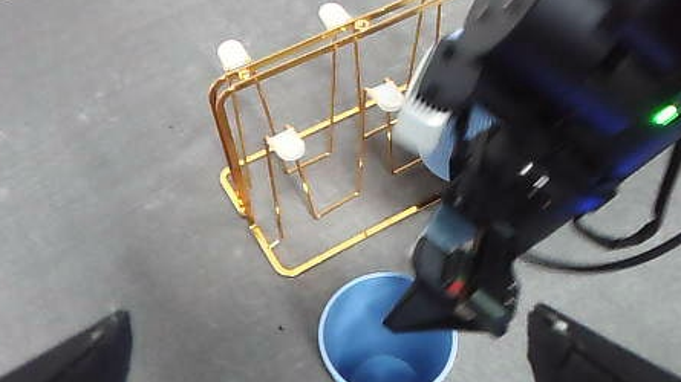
Q1. Is the rack @ (283, 144) to your left, gripper-wise? (yes/no)
(Use "None" if it's out of view.)
A1. Yes

Q2. Shift needed to aim at the upright cup @ (389, 353), excluding any forward motion? (Use "None" if it's out of view.)
A2. 4.4 cm to the right; 22.2 cm down

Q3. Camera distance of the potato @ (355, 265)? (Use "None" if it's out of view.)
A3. None

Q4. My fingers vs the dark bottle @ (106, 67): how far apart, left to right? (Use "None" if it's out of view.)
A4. None

